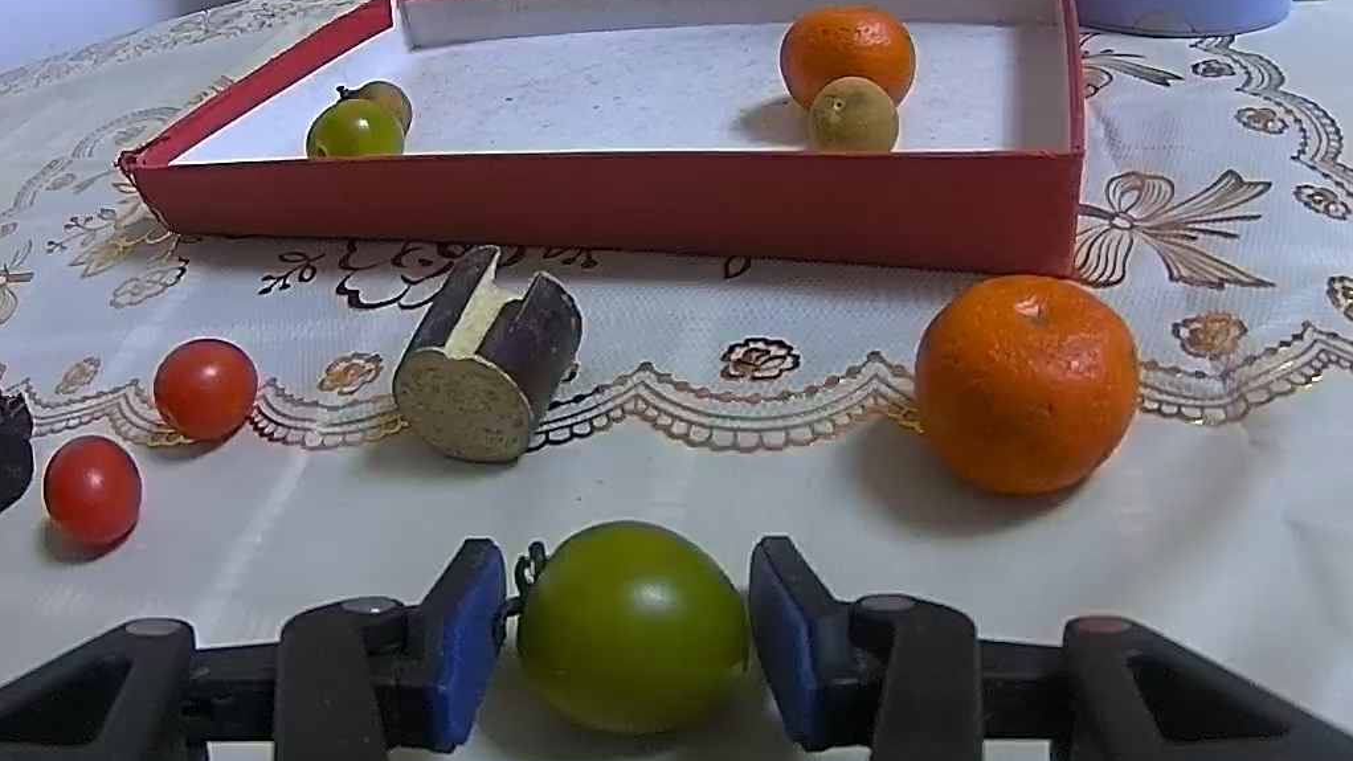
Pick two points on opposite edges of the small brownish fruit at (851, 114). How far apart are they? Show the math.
Real size ≈ 2.7 cm
Opposite edges: (808, 113), (899, 116)
Size in pixels = √((899 - 808)² + (116 - 113)²) = 91 px
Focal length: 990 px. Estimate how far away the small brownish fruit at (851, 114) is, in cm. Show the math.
Distance from the camera = focal length · real size / size in pixels = 990 · 2.7 / 91 = 29.4 cm
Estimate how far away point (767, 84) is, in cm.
35.7
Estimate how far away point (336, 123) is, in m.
0.33
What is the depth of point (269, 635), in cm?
18.3
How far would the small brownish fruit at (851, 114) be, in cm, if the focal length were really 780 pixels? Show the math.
Distance from the camera = focal length · real size / size in pixels = 780 · 2.7 / 91 = 23.1 cm
